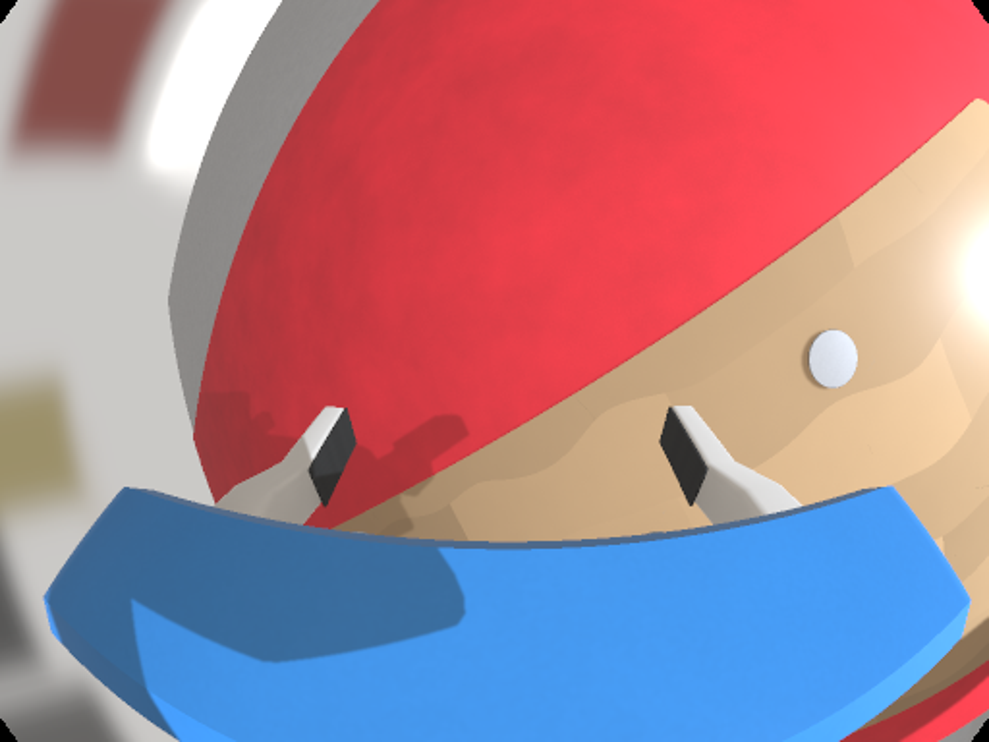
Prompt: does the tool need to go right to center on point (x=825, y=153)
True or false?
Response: True.

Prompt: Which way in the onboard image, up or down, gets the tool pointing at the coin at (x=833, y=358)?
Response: up

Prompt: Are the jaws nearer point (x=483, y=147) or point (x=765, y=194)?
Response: point (x=765, y=194)

